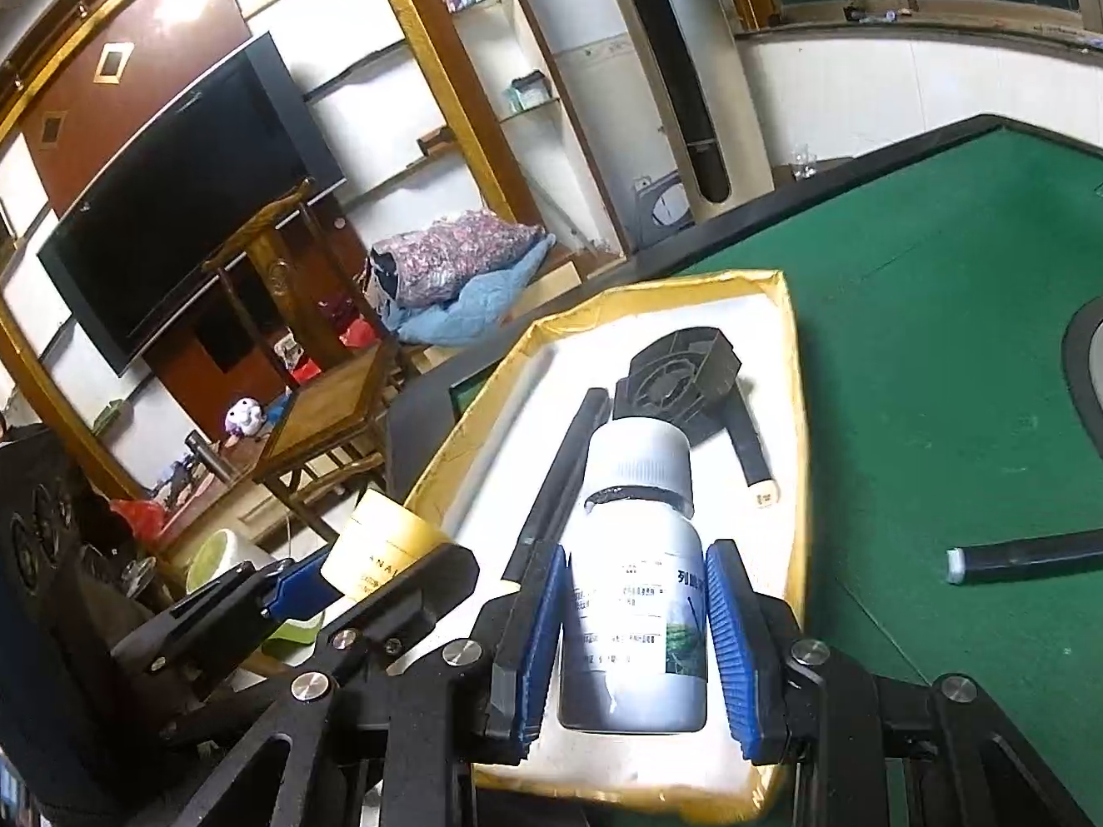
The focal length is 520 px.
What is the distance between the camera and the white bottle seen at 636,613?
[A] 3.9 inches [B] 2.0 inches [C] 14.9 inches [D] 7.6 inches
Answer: [A]
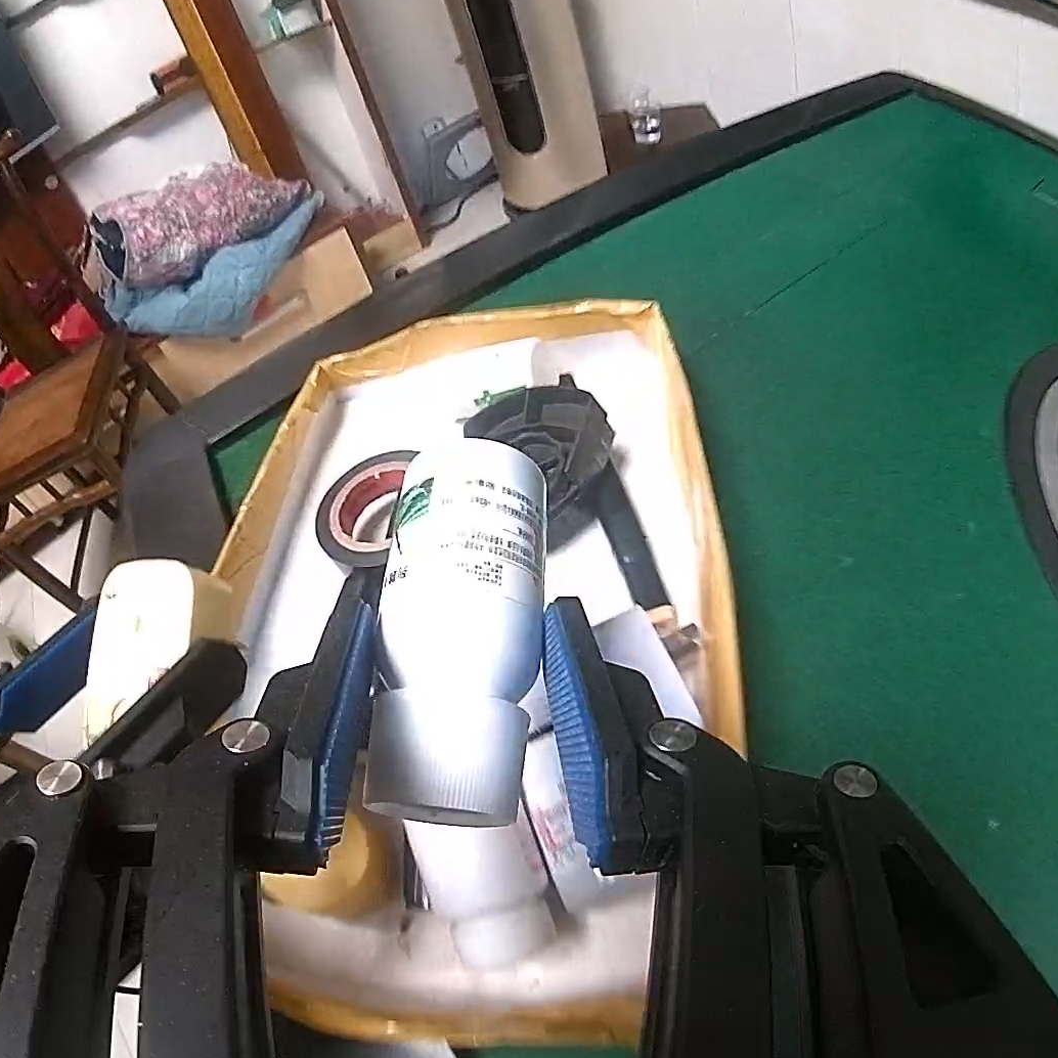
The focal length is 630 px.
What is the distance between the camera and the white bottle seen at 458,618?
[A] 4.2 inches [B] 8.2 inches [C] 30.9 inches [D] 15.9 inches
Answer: [A]
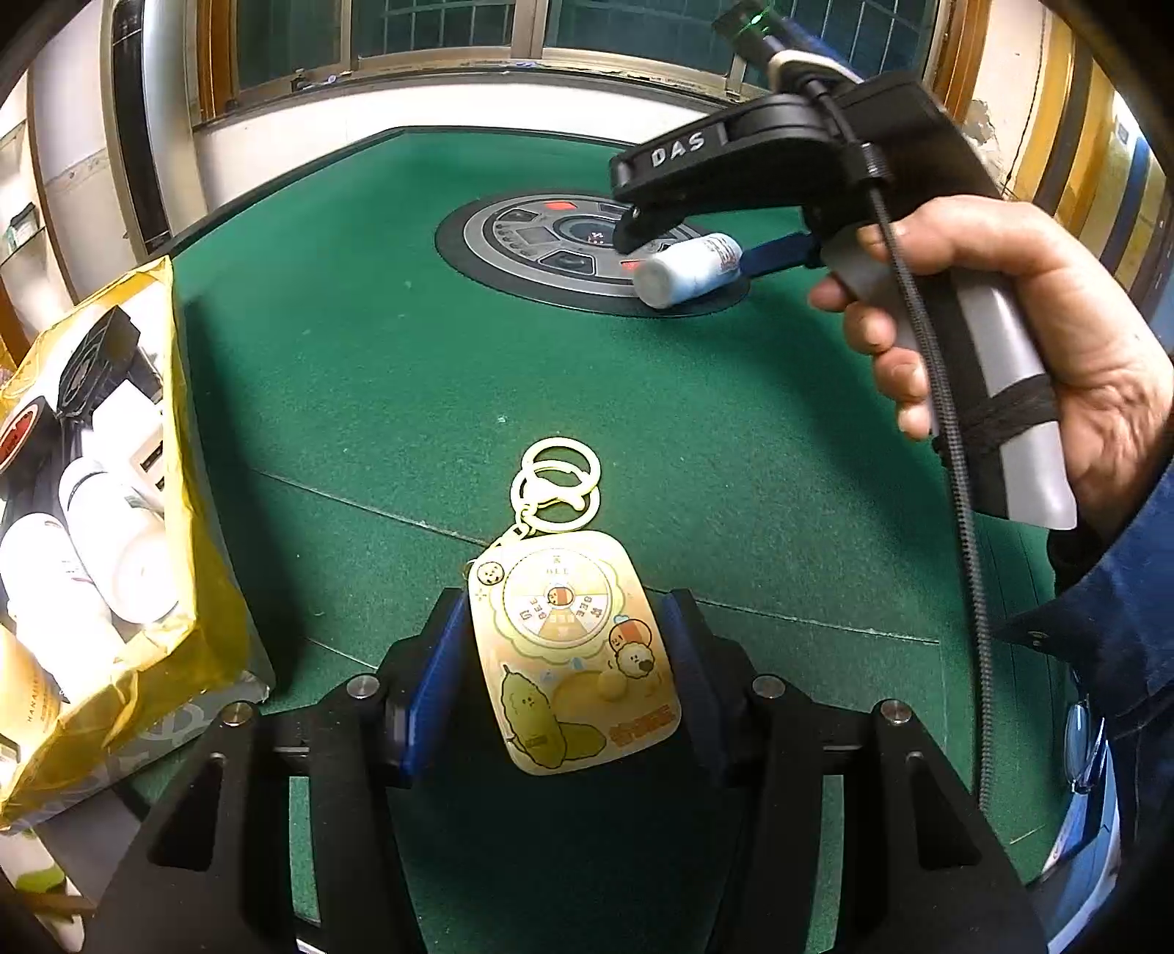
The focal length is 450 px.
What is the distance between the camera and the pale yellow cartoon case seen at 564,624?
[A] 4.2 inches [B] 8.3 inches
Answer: [A]
